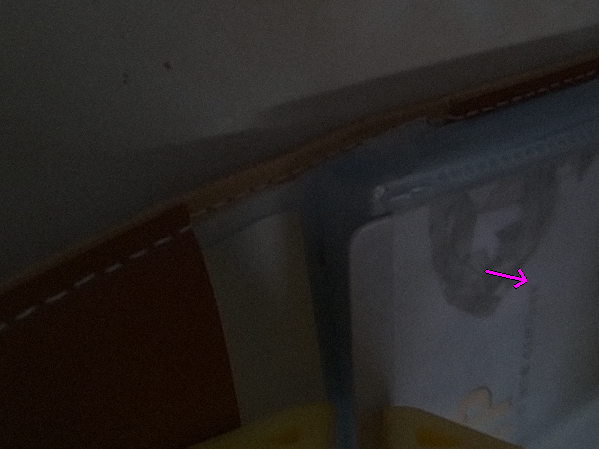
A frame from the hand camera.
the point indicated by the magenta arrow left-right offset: 2.5 centimeters to the right
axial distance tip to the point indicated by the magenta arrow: 1.2 centimeters
